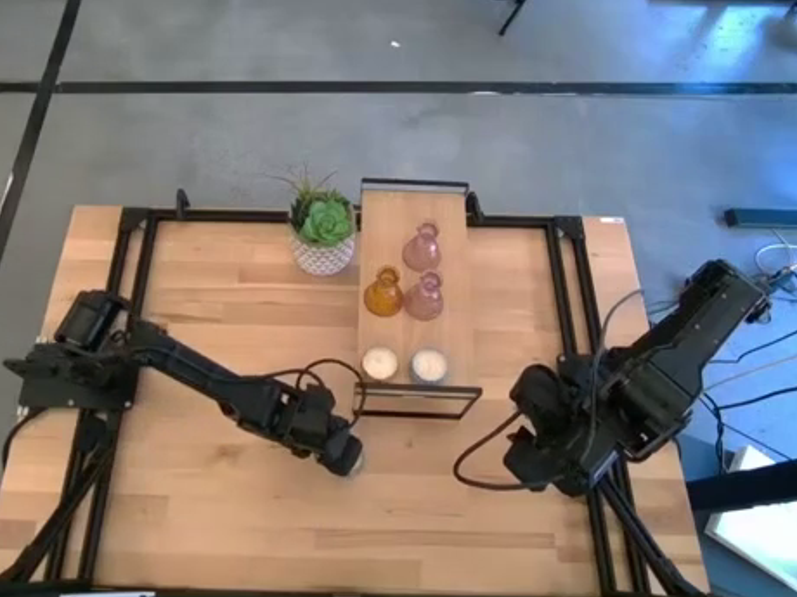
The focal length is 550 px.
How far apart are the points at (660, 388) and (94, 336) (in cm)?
64.3
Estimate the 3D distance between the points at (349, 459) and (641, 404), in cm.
44.9
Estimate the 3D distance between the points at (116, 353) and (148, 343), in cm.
3.8
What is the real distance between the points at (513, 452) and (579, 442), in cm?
11.2
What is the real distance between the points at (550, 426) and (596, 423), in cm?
11.0
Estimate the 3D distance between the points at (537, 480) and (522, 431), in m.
0.068
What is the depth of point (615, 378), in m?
0.576
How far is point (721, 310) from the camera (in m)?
0.611
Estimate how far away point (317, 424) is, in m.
0.776
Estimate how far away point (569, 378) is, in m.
0.738
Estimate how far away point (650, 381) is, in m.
0.555
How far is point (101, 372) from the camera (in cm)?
90.4
